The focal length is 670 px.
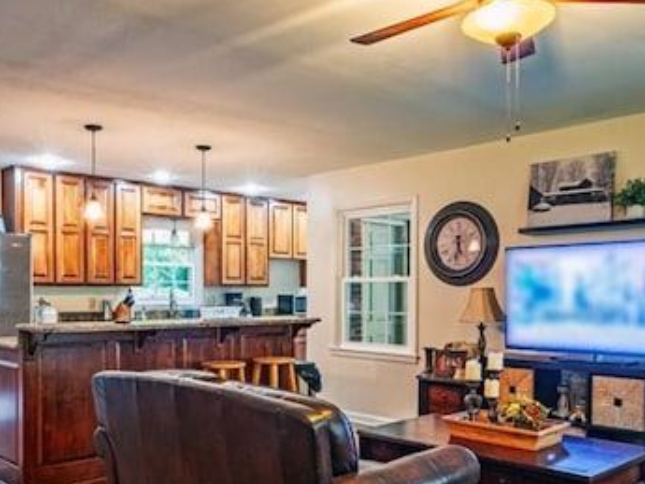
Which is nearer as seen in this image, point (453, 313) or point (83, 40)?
point (83, 40)

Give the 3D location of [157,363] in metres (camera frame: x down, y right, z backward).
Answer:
(0.89, -1.20, -4.78)

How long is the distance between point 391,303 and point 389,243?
0.58 meters

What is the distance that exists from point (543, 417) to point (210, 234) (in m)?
5.38

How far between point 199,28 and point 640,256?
3086mm

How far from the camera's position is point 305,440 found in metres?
2.12

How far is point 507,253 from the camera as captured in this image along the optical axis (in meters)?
5.16

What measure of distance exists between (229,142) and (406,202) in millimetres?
1783

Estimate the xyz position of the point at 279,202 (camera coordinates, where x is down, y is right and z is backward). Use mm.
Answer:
(-488, -566, -8760)

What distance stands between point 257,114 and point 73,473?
2685 mm

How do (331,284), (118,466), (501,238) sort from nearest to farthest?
(118,466) → (501,238) → (331,284)

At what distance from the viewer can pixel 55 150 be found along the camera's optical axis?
565 cm

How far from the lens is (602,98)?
4494 mm

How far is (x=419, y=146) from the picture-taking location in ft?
19.2

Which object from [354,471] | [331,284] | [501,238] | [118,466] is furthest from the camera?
[331,284]

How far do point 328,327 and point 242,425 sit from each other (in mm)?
4622

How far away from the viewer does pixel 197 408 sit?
2470 mm

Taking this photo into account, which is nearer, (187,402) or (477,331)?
(187,402)

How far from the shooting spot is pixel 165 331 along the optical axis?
15.8ft

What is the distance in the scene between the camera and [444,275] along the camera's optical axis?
596 centimetres

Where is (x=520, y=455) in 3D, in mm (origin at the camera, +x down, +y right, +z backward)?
(985, 908, -3099)

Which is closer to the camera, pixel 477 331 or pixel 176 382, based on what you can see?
pixel 176 382

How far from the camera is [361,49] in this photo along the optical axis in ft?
11.6
